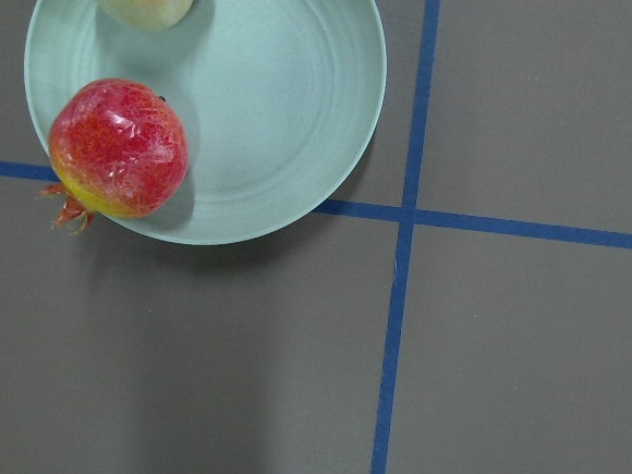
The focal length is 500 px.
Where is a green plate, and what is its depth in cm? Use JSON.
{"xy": [274, 82], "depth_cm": 34.6}
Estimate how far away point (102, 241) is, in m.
0.349
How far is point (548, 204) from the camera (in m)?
0.352
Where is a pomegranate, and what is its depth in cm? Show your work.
Location: (117, 142)
Edges: (96, 81), (124, 217)
Apparent span = √((124 - 96)² + (217 - 81)²) = 139 px
Physical span ≈ 7.6 cm
Distance = focal length · physical span / apparent span = 500 · 7.6 / 139 = 27.3 cm
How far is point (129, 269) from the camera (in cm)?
34.9
